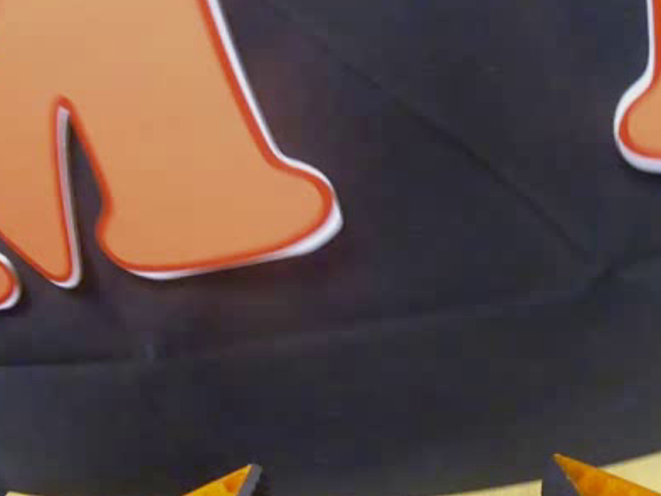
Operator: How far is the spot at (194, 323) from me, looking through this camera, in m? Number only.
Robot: 0.355
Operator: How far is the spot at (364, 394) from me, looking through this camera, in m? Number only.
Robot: 0.393
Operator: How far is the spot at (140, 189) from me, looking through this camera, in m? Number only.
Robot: 0.292
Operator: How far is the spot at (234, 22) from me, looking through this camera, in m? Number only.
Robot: 0.239
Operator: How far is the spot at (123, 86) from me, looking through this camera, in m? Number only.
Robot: 0.259
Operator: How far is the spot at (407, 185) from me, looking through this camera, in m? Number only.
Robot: 0.283
